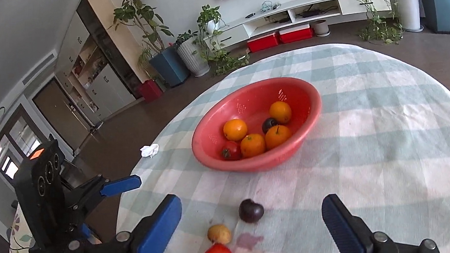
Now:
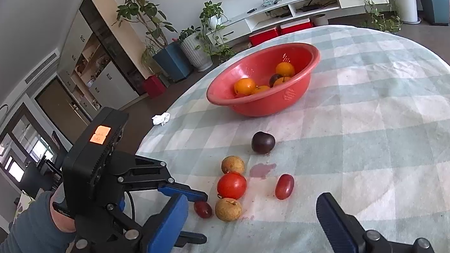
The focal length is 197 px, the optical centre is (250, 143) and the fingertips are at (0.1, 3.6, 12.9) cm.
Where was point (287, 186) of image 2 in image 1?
out of view
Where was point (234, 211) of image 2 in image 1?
out of view
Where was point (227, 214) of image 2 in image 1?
out of view
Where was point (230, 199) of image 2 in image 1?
out of view
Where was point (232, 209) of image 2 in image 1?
out of view
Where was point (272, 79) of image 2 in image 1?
[265, 125]
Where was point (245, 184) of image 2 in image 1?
out of view
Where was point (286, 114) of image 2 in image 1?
[278, 172]
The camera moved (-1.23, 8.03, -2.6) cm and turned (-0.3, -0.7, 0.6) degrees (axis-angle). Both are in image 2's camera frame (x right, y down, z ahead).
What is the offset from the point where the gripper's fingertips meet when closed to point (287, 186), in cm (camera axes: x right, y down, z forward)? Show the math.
In image 1: out of view, so can't triangulate
Depth: about 18.9 cm
Right of the camera: about 3.7 cm
Down from the camera: about 4.2 cm
From the fingertips = (right, down, depth) - fingertips = (3.7, 4.2, 18.9) - (0.1, 3.6, 12.9) = (3.6, 0.6, 6.0) cm
If I closed now, would that point be between the fingertips? no
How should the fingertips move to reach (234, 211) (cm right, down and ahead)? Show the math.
In image 1: out of view, so can't triangulate
Depth: about 19.1 cm
Right of the camera: about -1.7 cm
Down from the camera: about 6.9 cm
From the fingertips = (right, down, depth) - fingertips = (-1.7, 6.9, 19.1) - (0.1, 3.6, 12.9) = (-1.8, 3.3, 6.2) cm
If I closed now, would that point be between the fingertips? no
